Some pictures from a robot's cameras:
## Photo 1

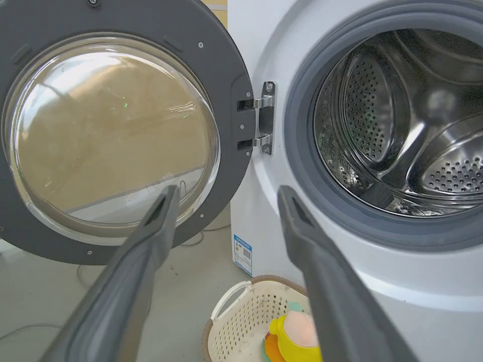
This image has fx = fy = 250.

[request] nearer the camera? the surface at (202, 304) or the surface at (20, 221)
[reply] The surface at (20, 221)
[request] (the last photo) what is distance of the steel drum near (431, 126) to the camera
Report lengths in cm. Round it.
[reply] About 63 cm
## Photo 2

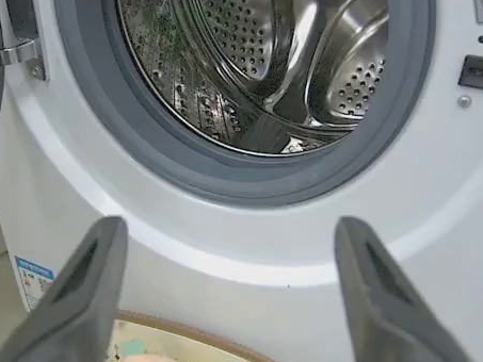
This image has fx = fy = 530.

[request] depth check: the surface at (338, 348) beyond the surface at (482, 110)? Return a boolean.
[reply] True
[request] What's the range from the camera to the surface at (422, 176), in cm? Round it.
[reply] About 42 cm
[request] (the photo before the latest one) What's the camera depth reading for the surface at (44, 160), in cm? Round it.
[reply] About 31 cm
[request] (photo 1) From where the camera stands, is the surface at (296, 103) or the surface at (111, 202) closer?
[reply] The surface at (111, 202)
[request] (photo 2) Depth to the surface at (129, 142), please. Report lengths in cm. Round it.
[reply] About 54 cm
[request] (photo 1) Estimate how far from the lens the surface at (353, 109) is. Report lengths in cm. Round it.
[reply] About 75 cm
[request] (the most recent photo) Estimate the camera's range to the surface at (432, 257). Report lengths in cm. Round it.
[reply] About 43 cm
